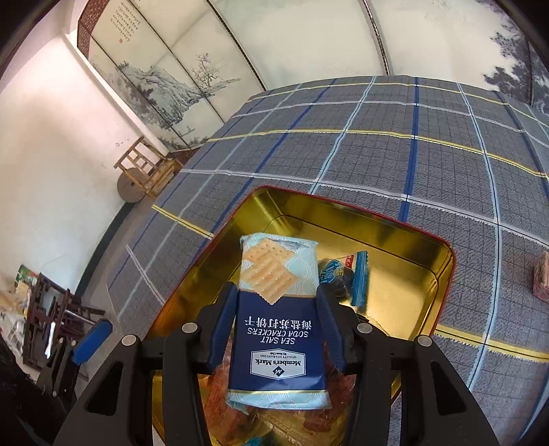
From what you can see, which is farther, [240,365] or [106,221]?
[106,221]

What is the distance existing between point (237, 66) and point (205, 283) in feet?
2.928

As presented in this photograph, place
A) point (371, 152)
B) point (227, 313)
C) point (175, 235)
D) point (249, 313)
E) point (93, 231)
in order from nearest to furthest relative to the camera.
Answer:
point (227, 313) < point (249, 313) < point (371, 152) < point (175, 235) < point (93, 231)

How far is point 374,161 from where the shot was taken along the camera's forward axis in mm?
218

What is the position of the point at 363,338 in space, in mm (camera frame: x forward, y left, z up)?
(70, -35, -41)

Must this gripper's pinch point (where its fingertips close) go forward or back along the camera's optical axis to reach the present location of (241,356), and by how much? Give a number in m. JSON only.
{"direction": "back", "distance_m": 0.020}

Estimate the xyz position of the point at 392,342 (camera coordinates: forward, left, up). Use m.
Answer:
(0.070, -0.049, -0.046)

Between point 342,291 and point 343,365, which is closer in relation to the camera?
point 343,365

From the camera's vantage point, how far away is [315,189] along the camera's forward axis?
23.1 centimetres

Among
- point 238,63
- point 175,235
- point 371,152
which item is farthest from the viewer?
point 238,63

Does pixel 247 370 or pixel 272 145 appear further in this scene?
pixel 272 145

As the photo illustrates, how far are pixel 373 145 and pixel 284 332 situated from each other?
23.7cm

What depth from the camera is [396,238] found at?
129mm

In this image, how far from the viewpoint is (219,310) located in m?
0.092

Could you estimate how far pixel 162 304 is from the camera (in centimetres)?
23.7

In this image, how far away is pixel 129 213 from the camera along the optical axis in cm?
247.8

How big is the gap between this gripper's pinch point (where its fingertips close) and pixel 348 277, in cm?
5.3

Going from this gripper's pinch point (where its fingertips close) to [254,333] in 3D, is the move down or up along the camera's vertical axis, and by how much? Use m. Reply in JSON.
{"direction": "down", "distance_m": 0.025}

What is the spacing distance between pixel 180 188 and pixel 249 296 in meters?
0.349

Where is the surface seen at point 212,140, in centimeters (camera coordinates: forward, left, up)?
(47.7, 15.6, 22.9)

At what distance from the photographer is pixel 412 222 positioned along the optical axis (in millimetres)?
160

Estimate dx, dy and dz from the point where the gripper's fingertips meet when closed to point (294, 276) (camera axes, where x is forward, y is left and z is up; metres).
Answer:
(0.006, -0.012, 0.008)

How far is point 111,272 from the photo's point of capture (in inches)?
14.27

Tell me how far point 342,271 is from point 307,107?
35.8 centimetres

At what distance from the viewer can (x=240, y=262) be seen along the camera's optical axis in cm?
21.4

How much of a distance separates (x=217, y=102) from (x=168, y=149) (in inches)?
40.97

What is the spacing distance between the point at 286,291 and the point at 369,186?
0.471 feet
